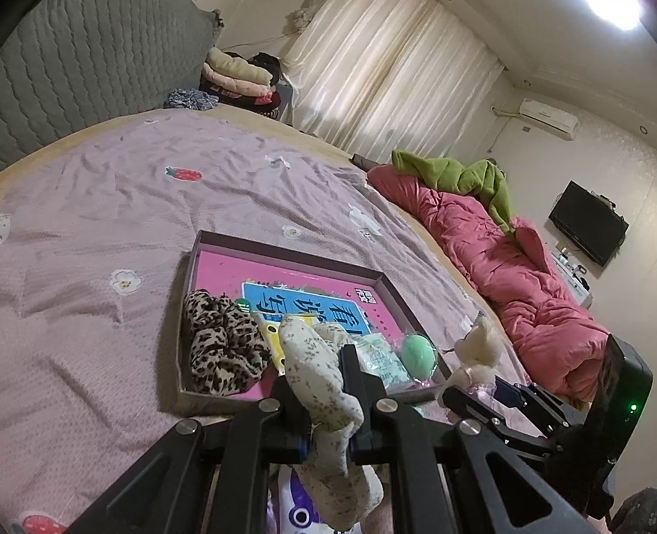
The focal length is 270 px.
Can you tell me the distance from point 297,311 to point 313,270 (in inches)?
3.85

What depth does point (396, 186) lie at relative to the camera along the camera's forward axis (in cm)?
108.9

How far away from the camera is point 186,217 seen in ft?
1.155

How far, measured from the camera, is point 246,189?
1.589 feet

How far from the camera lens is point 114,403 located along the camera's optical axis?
125 mm

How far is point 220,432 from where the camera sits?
6.5 cm

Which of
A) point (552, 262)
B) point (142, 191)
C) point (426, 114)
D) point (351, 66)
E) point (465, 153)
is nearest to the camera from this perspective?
point (142, 191)

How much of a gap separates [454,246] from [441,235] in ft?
0.270

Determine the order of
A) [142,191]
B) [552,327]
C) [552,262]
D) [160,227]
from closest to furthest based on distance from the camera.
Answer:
[160,227]
[142,191]
[552,327]
[552,262]

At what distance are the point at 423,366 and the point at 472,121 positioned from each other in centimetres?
353.4

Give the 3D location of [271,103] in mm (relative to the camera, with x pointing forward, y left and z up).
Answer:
(1619, 400, 1152)

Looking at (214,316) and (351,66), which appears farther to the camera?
(351,66)

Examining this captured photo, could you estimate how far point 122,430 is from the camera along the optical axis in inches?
4.60

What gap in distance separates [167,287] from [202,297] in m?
0.076

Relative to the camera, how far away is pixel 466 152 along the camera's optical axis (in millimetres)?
2944

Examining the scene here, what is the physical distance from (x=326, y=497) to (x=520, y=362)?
0.640 meters

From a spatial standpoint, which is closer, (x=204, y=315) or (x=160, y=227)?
(x=204, y=315)

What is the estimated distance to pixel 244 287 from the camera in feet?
1.015

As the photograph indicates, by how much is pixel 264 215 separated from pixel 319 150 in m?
0.953

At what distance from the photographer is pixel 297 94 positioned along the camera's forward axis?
228.3 cm

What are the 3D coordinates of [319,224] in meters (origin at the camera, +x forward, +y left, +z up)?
(0.532, 0.017, 0.083)

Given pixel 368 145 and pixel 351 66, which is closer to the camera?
pixel 351 66

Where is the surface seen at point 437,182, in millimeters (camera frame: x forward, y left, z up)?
(1055, -462, 368)
